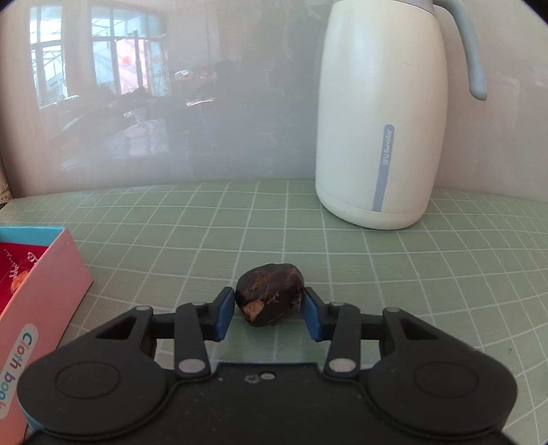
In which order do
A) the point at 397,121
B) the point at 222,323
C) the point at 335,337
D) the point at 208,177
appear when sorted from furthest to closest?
the point at 208,177 > the point at 397,121 > the point at 222,323 > the point at 335,337

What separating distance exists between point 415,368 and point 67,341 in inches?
8.01

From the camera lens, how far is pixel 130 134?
31.7cm

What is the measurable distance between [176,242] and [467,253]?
0.888 ft

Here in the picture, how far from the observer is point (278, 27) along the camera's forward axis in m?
0.223

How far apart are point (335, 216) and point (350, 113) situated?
3.99 inches

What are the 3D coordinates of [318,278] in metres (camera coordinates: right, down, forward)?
(0.035, 0.032, 0.179)

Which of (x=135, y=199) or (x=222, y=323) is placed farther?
(x=135, y=199)

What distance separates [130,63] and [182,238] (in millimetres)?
267

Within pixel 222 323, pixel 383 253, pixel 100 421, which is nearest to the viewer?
pixel 100 421

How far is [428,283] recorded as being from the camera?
0.165 meters

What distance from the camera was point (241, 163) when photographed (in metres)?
0.330

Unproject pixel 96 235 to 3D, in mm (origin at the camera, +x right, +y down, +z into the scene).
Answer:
(-187, 2, 231)

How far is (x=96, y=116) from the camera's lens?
30.2 cm

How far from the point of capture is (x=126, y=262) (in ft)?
0.650

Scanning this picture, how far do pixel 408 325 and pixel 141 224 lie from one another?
24.9 centimetres

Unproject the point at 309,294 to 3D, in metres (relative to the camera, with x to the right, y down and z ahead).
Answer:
(0.019, 0.029, 0.117)

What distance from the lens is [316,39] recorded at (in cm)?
22.7

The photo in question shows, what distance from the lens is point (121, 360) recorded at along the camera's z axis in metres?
0.052

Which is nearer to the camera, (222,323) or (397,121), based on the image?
(222,323)

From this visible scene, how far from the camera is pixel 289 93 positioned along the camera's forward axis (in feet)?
0.890

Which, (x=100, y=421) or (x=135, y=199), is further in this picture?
(x=135, y=199)

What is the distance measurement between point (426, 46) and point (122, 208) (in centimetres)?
35.3
